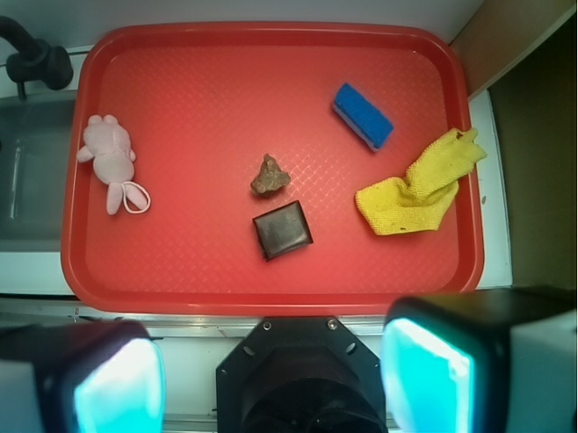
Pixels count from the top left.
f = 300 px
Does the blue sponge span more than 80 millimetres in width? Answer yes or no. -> No
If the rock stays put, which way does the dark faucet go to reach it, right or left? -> Right
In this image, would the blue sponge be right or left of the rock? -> Right
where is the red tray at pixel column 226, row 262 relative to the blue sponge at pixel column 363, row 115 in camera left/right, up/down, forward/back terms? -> 133 millimetres left, then 143 millimetres down, then 2 millimetres back
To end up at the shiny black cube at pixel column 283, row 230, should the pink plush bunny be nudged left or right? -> Right
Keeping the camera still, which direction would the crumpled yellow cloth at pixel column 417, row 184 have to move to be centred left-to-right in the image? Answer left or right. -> Left
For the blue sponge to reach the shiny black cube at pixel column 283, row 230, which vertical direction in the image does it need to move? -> Down
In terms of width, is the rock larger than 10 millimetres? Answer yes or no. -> Yes
